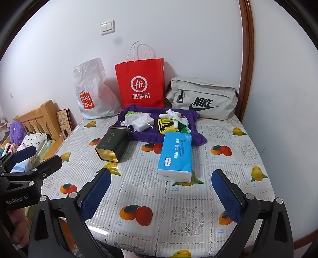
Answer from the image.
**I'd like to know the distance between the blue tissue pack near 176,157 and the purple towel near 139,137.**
~0.189m

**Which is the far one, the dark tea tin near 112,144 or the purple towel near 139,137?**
The purple towel

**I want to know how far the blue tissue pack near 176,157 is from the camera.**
~0.319m

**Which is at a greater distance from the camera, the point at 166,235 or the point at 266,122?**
The point at 266,122

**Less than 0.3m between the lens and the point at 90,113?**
No

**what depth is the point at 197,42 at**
~0.500m

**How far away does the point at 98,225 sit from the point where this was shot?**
~0.214m

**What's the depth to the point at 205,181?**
~0.317m

